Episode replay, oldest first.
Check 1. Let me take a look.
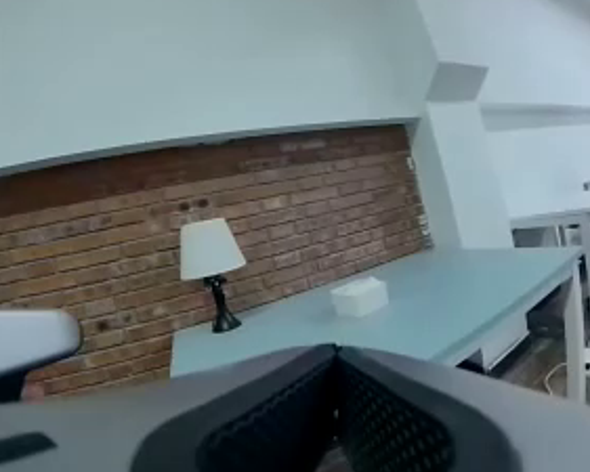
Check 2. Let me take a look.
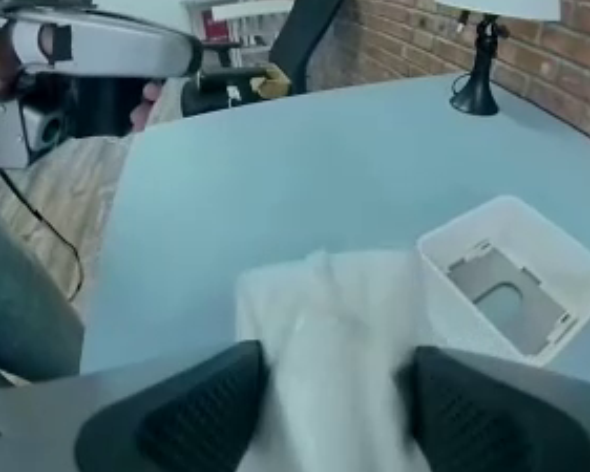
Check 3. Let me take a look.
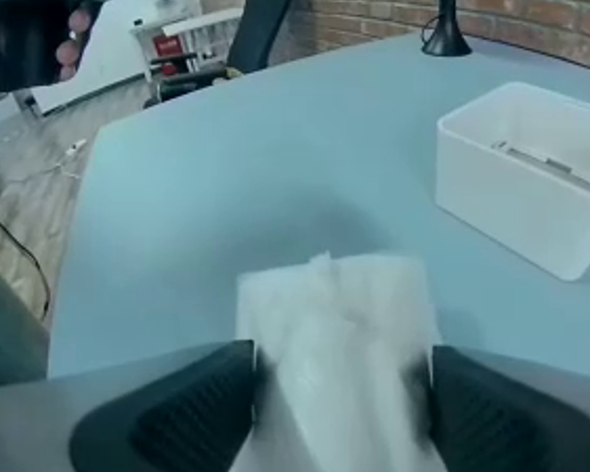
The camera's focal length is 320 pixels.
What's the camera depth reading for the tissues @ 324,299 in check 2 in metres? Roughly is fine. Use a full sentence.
The tissues @ 324,299 in check 2 has a depth from the camera of 0.1 m.
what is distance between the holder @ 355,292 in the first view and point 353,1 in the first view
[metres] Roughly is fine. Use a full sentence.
distance from the holder @ 355,292 in the first view to point 353,1 in the first view is roughly 1.4 m
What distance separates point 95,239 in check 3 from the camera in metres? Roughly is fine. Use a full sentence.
From the lens, point 95,239 in check 3 is about 0.3 m away.
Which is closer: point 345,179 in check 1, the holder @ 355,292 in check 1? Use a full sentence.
Point 345,179 in check 1 and the holder @ 355,292 in check 1 differ in depth, and the closer of them is the holder @ 355,292 in check 1.
